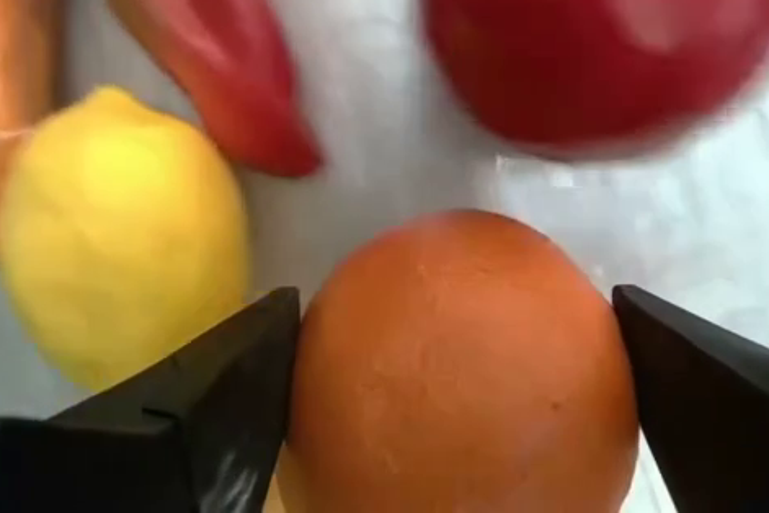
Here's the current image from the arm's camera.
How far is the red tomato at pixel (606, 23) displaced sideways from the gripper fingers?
right 0.8 in
